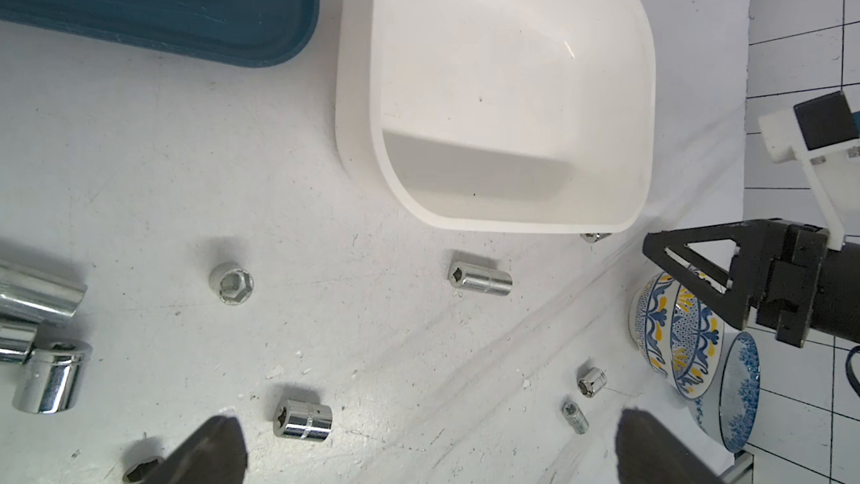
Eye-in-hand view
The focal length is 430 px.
Would the gripper have to move left or right to meet the small socket at (591, 382)?

right

What is the projected distance from the fingertips to the small socket at (591, 382) along the approach direction? No need to be exact. Say it as you would aloud.

twenty-two centimetres

